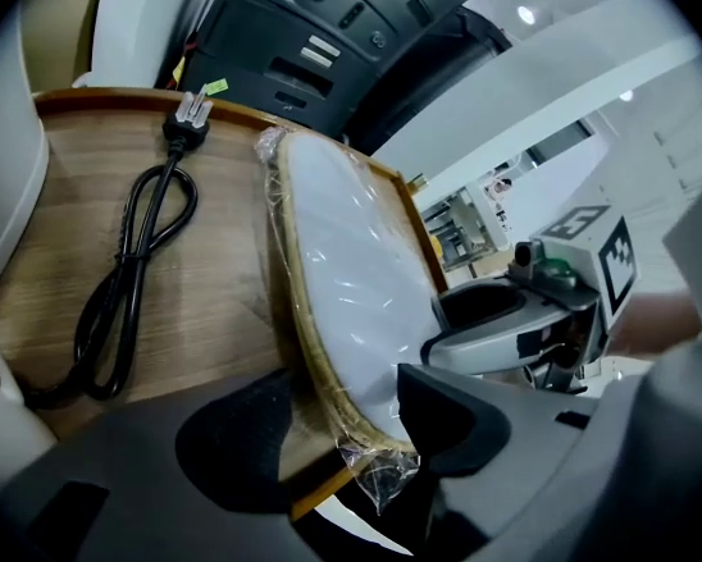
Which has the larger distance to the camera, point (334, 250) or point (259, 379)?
point (334, 250)
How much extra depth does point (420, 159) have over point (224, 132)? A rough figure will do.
43cm
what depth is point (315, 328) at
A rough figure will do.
11cm
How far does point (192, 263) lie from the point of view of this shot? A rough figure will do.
9cm
